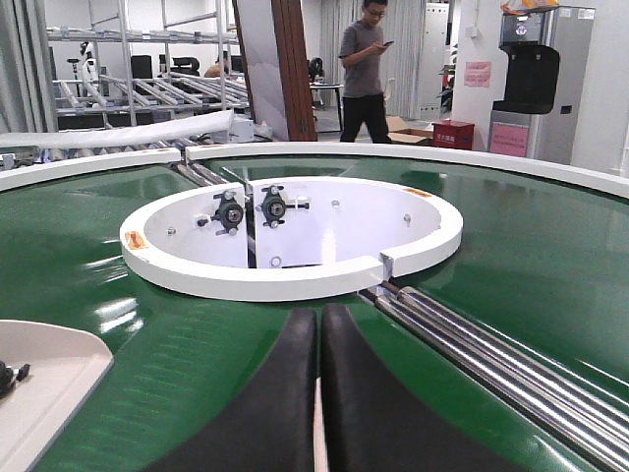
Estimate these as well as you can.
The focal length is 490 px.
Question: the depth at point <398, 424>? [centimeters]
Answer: 6.9 cm.

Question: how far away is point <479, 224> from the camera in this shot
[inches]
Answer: 39.3 in.

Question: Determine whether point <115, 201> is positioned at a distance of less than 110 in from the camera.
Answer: Yep.

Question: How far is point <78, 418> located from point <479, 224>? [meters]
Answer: 0.795 m.

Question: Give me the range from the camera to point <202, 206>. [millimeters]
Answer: 1076 mm.

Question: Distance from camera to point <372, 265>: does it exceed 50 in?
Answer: Nope.

